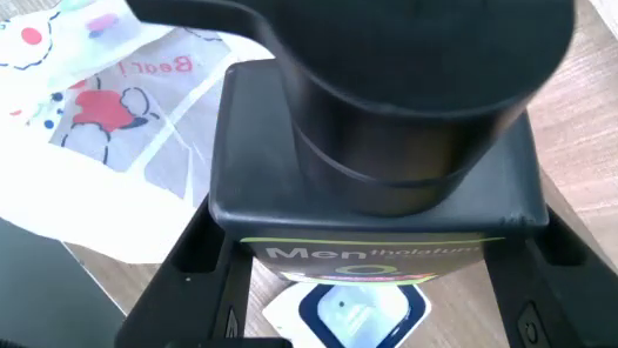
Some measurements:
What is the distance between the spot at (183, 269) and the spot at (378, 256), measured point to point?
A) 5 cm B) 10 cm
A)

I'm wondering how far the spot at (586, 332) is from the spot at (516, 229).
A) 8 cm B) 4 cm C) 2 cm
C)

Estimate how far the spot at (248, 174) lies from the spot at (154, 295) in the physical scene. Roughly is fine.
3 cm

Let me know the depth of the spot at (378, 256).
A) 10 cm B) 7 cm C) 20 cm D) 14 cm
A)

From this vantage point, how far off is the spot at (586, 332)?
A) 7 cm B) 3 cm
A)

